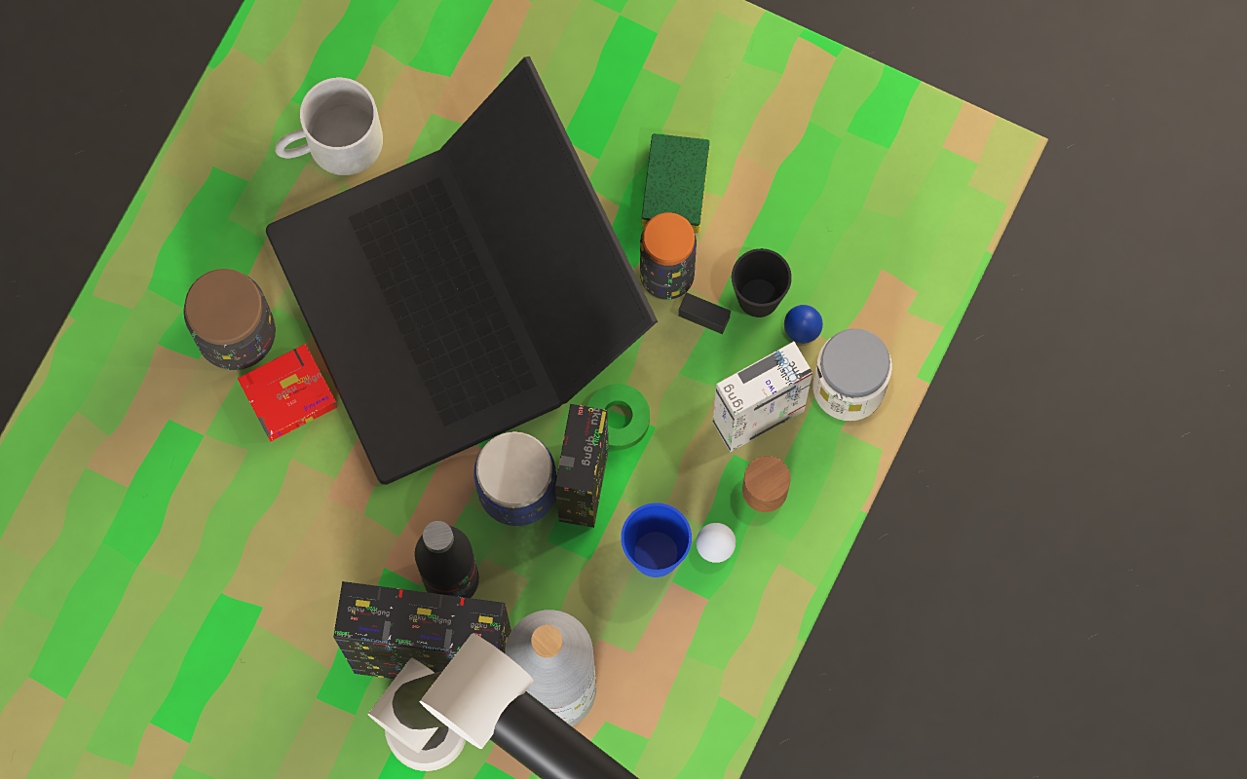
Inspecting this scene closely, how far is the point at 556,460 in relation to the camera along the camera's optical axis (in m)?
3.312

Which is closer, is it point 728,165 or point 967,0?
point 728,165

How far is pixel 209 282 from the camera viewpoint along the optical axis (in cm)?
324.9

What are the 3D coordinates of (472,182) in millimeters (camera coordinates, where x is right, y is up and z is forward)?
(-166, 229, 3355)

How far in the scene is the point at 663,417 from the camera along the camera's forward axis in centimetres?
332.4

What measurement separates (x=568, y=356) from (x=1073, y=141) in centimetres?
118.4

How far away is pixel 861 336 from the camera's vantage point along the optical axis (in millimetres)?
3233

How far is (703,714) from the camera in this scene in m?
3.242

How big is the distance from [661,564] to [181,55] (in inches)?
52.74

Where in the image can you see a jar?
[667, 256]

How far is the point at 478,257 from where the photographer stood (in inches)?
132.19

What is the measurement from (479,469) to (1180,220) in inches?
53.85

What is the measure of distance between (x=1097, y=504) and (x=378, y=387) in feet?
3.900

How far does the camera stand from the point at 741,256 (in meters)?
3.287

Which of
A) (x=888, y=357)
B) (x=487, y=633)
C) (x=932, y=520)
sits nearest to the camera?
(x=487, y=633)

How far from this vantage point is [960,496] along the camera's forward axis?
4080 millimetres

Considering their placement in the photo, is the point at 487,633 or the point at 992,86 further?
the point at 992,86

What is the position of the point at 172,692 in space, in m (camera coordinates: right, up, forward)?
(-0.483, -0.325, 3.250)
